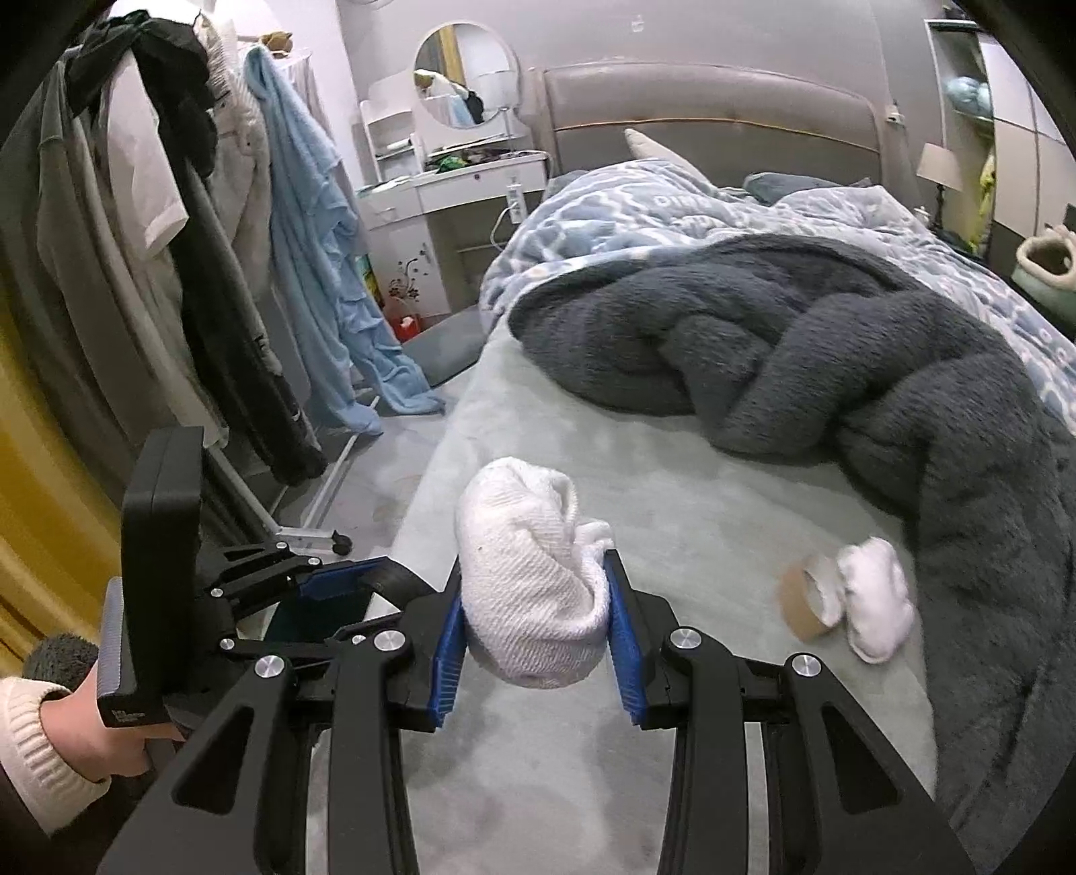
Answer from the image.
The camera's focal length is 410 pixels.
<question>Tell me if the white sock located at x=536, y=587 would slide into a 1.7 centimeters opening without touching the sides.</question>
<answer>no</answer>
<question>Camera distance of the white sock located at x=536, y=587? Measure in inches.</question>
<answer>3.6 inches</answer>
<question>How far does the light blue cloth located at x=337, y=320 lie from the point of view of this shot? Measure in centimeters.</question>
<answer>104.5 centimeters</answer>
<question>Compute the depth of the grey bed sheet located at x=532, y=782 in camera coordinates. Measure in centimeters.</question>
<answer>16.9 centimeters</answer>
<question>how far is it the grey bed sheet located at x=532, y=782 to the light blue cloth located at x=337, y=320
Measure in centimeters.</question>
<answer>118.4 centimeters</answer>
